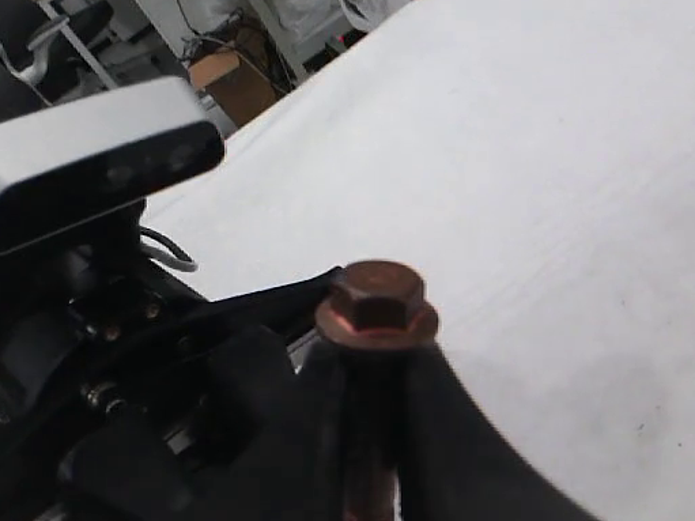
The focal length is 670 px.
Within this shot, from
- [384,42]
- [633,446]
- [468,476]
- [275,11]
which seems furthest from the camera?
[275,11]

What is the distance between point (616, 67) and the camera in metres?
0.429

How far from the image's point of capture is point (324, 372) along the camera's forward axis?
0.339 feet

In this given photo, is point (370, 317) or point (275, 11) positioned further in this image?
point (275, 11)

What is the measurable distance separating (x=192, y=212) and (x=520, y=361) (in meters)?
0.352

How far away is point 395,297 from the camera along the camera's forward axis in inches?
3.97

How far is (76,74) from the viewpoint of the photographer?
114.07 inches

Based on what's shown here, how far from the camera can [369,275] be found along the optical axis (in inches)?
4.15

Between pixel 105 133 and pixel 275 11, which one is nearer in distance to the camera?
pixel 105 133

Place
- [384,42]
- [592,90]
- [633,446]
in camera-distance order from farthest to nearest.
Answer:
[384,42] > [592,90] > [633,446]

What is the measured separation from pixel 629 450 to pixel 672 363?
4.2cm

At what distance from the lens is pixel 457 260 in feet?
1.249

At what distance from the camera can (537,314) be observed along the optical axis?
0.327m

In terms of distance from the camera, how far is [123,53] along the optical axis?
3514 millimetres

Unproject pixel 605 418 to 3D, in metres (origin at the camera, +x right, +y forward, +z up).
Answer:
(0.106, 0.276, -0.064)

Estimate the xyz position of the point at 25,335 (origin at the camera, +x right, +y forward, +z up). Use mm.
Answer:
(-82, 178, -19)

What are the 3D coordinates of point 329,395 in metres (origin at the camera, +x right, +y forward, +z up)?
(-0.002, 0.096, -0.019)

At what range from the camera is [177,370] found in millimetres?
169

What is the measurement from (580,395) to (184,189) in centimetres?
43.4

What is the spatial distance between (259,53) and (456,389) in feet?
8.161

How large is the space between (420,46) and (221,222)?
9.38 inches

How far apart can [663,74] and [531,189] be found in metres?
0.114

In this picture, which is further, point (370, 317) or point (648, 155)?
point (648, 155)
